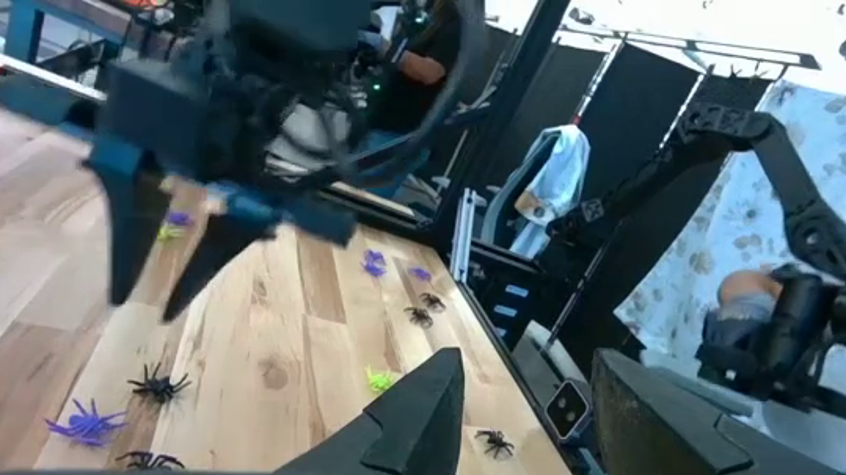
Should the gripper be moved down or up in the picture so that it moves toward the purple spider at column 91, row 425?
down
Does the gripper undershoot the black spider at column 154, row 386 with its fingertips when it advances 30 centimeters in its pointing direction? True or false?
False.
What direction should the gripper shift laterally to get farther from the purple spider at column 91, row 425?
right
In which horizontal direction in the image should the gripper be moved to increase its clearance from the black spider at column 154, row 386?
right
